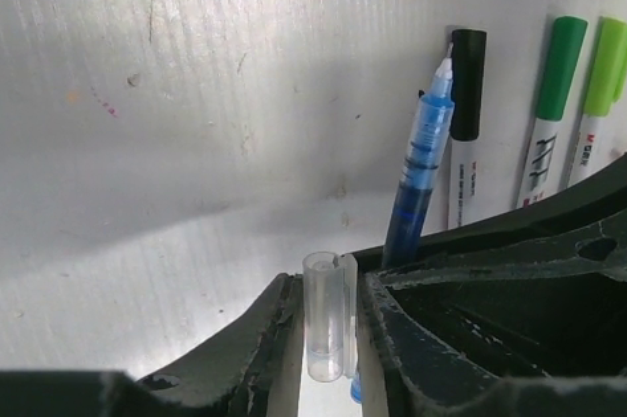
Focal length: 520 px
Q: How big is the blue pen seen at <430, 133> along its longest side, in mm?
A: 60 millimetres.
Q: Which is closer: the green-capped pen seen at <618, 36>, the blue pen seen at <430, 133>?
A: The blue pen.
